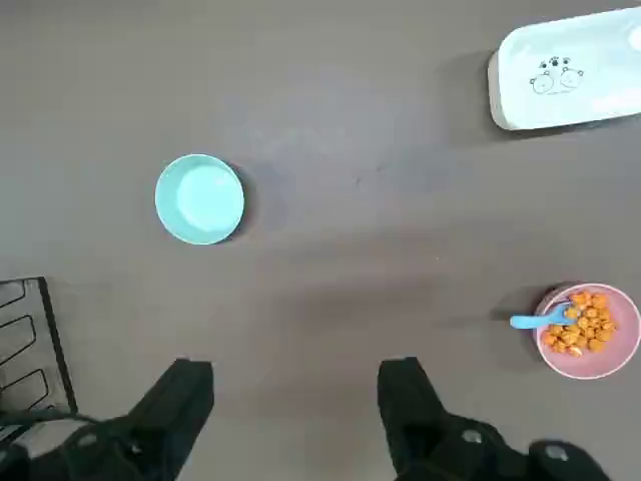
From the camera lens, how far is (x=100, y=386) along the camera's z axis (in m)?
0.611

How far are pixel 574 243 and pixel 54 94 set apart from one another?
30.27 inches

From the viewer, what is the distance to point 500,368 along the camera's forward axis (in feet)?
1.918

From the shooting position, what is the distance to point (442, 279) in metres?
0.566

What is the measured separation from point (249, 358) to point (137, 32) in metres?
0.491

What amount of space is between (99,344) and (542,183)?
2.303ft

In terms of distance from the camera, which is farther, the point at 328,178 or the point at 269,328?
the point at 269,328

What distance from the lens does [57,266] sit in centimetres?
58.2

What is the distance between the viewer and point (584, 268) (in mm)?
556

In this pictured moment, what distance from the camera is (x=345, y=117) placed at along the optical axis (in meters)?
0.535

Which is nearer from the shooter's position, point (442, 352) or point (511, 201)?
point (511, 201)

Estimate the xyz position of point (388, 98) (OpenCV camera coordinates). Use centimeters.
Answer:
(8.8, -20.0, 52.9)

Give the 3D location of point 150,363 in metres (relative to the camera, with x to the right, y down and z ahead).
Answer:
(-0.270, 0.185, 0.602)

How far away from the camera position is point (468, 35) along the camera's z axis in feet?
1.684

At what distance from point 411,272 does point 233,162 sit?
11.79 inches

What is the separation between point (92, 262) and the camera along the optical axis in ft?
1.900

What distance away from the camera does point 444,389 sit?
59.3 centimetres

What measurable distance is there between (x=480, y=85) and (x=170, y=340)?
582 mm

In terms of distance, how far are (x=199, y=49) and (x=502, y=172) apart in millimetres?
452

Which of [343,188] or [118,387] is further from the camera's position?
[118,387]

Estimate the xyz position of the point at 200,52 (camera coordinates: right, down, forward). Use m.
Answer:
(-0.168, -0.263, 0.527)
